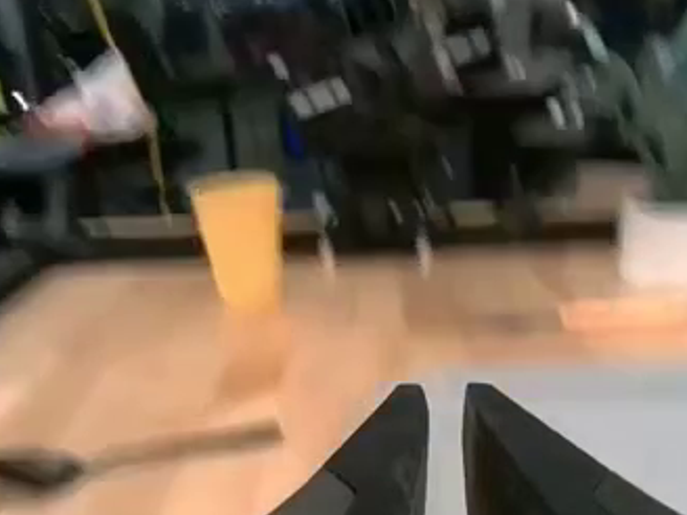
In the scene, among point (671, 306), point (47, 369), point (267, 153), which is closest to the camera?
point (47, 369)

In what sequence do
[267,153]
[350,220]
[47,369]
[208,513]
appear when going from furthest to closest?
[267,153] > [350,220] > [47,369] > [208,513]

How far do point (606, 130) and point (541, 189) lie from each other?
0.317ft

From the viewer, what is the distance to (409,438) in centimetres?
8.2

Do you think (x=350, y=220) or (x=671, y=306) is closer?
(x=671, y=306)

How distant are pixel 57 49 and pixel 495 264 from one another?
273.7cm

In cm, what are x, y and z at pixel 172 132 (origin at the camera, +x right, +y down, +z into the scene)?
(-82.6, -60.1, 338.3)

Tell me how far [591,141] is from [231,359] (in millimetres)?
480

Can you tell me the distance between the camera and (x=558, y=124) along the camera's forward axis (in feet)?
3.918

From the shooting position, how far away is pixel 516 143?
1.184 meters

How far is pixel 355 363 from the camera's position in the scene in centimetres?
54.2

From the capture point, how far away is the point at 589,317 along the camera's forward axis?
0.608 metres

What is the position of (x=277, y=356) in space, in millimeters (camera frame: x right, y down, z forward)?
(-54, 82, 559)

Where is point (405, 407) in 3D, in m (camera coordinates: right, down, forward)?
(0.009, 0.021, 0.095)

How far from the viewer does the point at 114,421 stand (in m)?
0.476

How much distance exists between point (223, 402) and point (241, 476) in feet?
0.305

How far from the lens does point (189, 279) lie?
75.9cm

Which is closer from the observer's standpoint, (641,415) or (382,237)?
(641,415)

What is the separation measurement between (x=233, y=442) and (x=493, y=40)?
1.285 feet

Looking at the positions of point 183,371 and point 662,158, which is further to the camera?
point 662,158

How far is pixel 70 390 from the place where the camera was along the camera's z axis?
52.1cm

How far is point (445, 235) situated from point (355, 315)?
20.5 centimetres

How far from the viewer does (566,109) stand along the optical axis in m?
1.230
